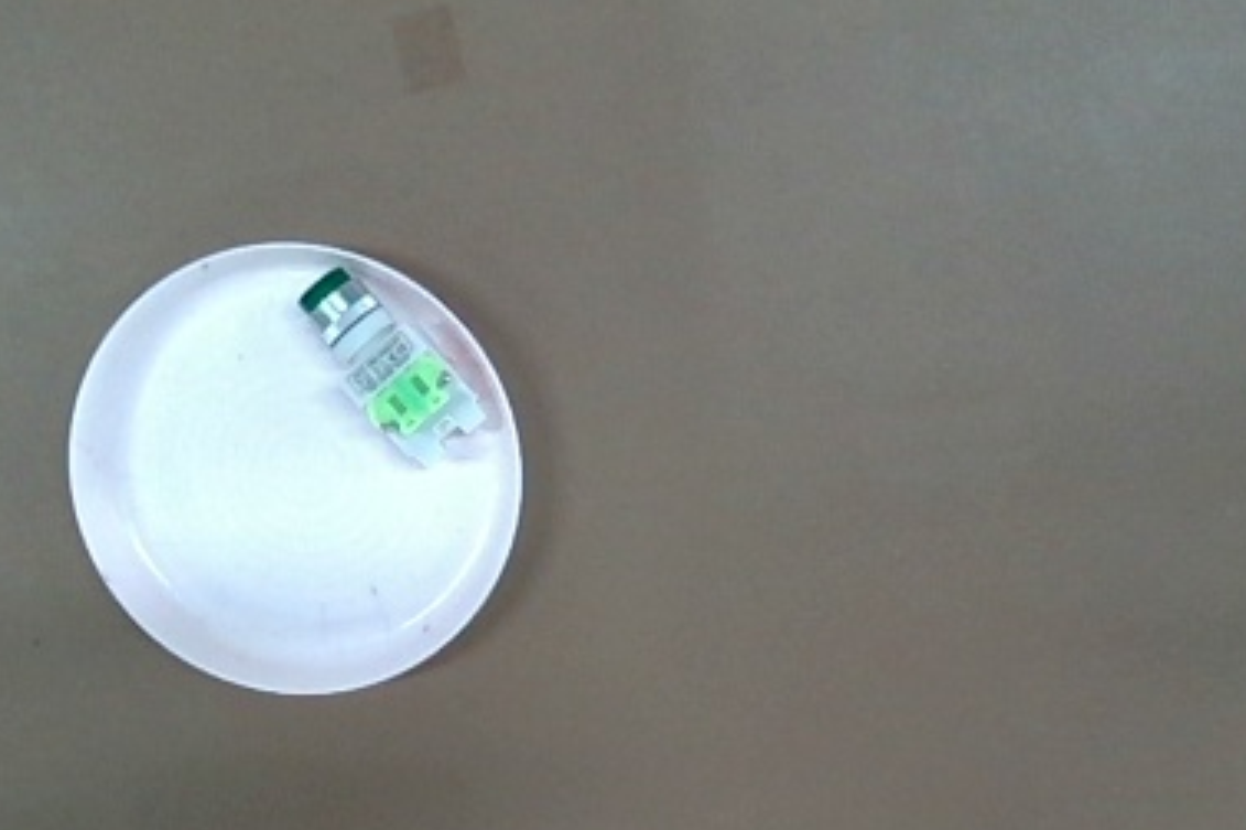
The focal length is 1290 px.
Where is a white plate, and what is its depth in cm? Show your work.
Pixel: (256, 524)
Opposite edges: (71, 467), (520, 467)
Apparent span = 520 - 71 = 449 px
Actual span ~ 18.6 cm
Distance = focal length * actual span / apparent span = 1290 * 18.6 / 449 = 53.4 cm
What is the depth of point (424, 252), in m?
0.523
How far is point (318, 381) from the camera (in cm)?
53.2
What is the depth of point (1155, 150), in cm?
51.1
